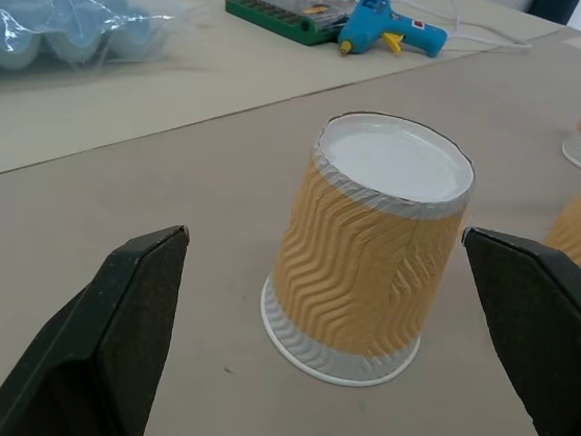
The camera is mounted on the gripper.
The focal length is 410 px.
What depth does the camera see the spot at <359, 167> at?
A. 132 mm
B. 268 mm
A.
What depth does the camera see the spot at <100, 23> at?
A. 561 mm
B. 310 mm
B.
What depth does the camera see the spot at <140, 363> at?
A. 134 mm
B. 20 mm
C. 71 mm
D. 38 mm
C.
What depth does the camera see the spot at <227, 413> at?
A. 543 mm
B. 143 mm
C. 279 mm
B.
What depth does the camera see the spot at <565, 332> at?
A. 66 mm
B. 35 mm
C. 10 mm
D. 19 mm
A.
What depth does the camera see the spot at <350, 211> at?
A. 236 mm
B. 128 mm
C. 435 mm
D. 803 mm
B.
